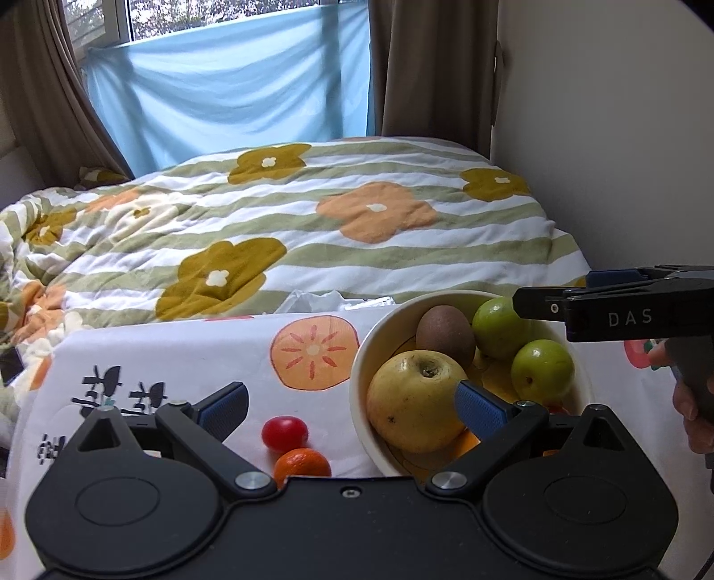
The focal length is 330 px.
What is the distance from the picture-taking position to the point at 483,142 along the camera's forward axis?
1.230m

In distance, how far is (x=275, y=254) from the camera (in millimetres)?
690

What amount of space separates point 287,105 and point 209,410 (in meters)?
1.505

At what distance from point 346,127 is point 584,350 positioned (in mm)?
1433

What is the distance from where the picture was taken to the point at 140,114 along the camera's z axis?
1.112 meters

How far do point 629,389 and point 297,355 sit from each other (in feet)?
1.122

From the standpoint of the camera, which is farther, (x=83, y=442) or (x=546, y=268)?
(x=546, y=268)

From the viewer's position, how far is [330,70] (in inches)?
46.07

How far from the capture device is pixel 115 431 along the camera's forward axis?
0.073m

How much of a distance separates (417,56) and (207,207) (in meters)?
0.974

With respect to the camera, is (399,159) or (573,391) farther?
(399,159)

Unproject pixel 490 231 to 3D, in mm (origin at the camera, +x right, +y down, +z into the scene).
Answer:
(329, -187, 727)

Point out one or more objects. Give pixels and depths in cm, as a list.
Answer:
- wall (602, 134): 62.7 cm
- small orange (302, 463): 20.0 cm
- yellow apple (413, 399): 19.8 cm
- brown kiwi (444, 330): 26.2 cm
- cloth (179, 353): 30.2 cm
- red cherry tomato (284, 432): 22.7 cm

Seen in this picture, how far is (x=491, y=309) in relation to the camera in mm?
264

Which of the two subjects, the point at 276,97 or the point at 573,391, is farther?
the point at 276,97

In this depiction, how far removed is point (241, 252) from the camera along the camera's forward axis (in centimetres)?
70.1

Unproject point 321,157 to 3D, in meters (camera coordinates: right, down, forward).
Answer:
(-0.099, -0.502, 1.012)

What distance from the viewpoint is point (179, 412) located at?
0.089m
